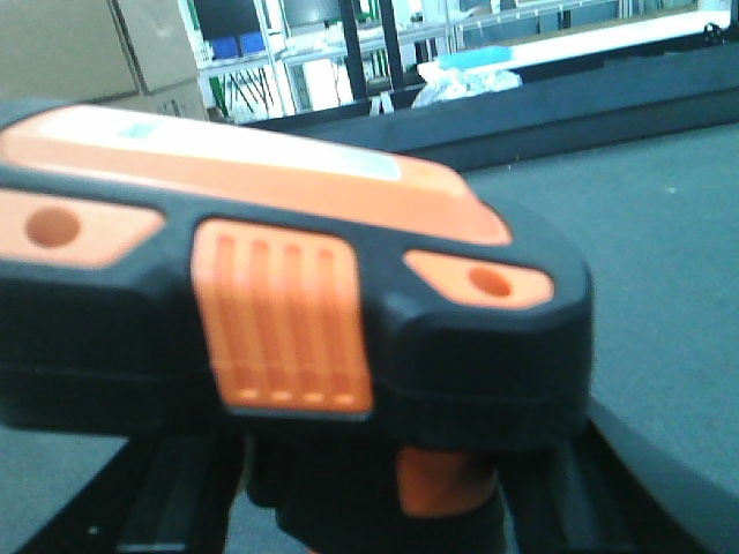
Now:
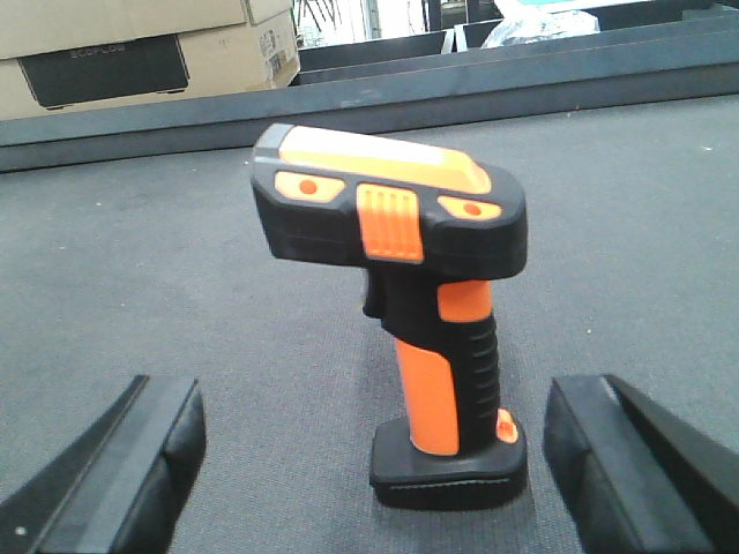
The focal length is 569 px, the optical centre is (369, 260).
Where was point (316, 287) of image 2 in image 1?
hidden
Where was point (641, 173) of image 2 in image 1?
[605, 223]
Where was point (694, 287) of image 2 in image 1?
[714, 366]
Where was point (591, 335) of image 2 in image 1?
hidden
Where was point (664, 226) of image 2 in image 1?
[650, 285]
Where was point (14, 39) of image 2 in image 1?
out of view
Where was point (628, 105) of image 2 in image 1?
[571, 152]
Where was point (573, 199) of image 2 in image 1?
hidden
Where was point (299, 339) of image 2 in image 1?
hidden
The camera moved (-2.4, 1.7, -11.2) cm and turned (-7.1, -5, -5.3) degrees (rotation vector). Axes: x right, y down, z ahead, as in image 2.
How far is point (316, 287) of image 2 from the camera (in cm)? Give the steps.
Match in image 1: hidden, so can't triangulate
Depth by eye ≈ 48.0 cm
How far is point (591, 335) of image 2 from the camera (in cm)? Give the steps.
Match in image 1: hidden, so can't triangulate
Depth by eye ≈ 37.6 cm
